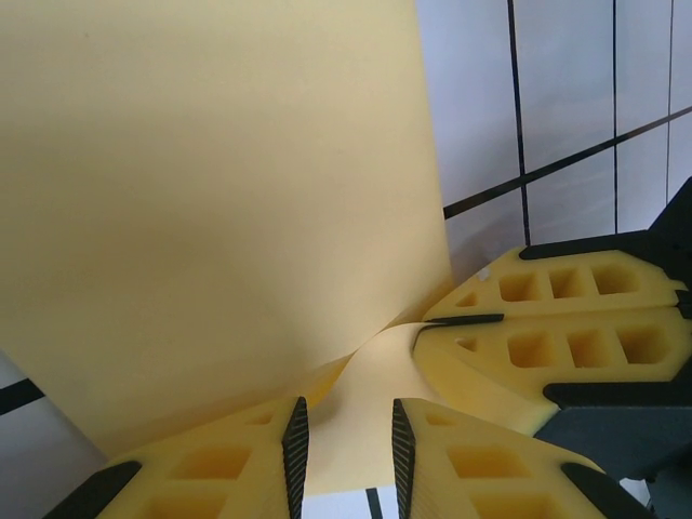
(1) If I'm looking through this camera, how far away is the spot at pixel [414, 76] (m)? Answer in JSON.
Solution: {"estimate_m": 0.119}
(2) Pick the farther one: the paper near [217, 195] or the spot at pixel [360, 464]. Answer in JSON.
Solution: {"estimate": "spot at pixel [360, 464]"}
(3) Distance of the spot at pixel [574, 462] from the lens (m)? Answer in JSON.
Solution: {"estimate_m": 0.063}
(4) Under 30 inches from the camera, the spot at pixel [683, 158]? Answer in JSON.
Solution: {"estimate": true}
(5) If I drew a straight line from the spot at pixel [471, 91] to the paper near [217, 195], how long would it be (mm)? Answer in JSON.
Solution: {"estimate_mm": 94}
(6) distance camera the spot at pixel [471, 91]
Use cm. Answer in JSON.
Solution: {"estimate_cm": 13.7}
